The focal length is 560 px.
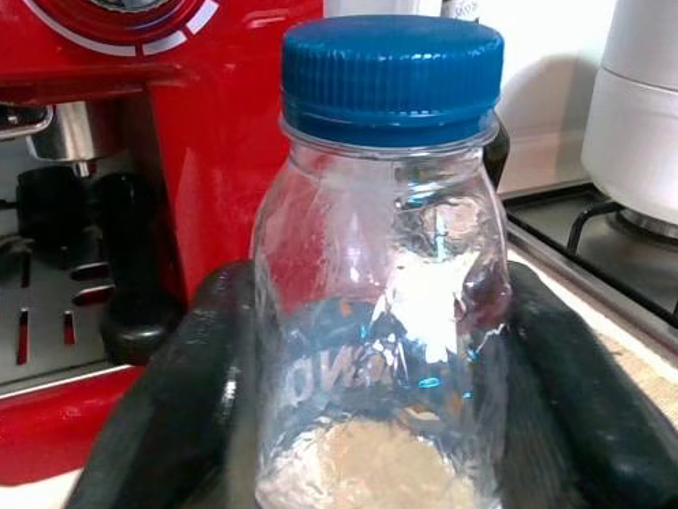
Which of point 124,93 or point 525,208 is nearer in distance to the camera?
point 124,93

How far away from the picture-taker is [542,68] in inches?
21.09

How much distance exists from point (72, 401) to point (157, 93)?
15.4 centimetres

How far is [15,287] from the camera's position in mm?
332

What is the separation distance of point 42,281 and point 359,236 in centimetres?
31.8

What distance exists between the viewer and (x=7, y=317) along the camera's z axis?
1.010 ft

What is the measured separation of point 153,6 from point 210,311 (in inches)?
5.45

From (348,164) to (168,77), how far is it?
15.3 centimetres

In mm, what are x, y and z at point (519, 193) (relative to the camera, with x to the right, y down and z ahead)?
(171, -58, 529)

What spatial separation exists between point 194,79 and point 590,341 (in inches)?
6.84

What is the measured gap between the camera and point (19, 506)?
0.867 feet

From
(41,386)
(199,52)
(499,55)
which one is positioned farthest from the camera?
(41,386)

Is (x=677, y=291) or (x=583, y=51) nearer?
(x=677, y=291)

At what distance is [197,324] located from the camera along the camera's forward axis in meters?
0.08

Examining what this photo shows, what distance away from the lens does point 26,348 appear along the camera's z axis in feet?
0.94

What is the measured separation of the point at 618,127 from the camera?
41.1 centimetres

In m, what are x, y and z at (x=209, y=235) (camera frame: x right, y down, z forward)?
(-0.056, -0.008, 0.239)

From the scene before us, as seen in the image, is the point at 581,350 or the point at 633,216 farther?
the point at 633,216

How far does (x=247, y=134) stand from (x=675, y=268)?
356 millimetres

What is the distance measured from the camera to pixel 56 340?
29.2 centimetres

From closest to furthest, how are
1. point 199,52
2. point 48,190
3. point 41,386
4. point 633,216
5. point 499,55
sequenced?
point 499,55 → point 199,52 → point 41,386 → point 48,190 → point 633,216

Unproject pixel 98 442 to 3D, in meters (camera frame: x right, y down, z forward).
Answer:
(-0.026, 0.021, 0.061)

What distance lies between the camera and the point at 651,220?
0.45 m
